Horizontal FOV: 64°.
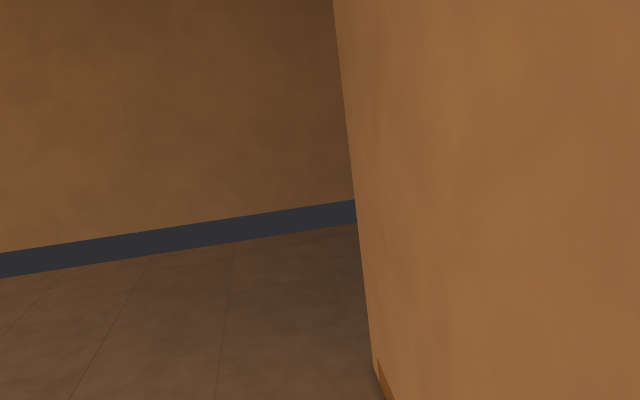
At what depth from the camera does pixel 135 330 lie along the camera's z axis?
259.1 cm

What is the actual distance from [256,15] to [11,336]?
283.6 cm

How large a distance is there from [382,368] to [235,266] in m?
1.70

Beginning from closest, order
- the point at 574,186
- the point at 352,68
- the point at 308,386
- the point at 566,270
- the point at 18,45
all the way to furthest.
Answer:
1. the point at 574,186
2. the point at 566,270
3. the point at 352,68
4. the point at 308,386
5. the point at 18,45

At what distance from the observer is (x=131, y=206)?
4340 millimetres

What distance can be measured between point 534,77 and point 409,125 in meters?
0.48

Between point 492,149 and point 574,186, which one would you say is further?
point 492,149

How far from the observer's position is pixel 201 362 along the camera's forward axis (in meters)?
2.21

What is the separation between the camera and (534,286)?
0.59 meters

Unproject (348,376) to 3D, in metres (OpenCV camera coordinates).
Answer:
(0.110, 0.682, 1.979)

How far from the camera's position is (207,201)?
4.41 metres

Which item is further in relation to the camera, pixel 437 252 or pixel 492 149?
pixel 437 252

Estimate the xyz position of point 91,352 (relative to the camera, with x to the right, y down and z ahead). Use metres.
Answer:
(-1.082, 0.722, 2.425)

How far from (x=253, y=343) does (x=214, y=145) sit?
2.35 metres

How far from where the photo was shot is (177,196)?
436.6 centimetres

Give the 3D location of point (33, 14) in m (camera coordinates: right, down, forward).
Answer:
(-2.189, -1.417, 3.913)

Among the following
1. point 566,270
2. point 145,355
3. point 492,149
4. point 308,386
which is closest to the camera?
point 566,270

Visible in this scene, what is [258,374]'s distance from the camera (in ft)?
6.79

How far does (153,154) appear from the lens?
4261 millimetres

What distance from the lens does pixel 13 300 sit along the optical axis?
3.21 meters

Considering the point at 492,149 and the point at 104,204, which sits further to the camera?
the point at 104,204

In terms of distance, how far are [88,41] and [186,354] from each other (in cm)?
284.7

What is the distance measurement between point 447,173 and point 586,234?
0.36m
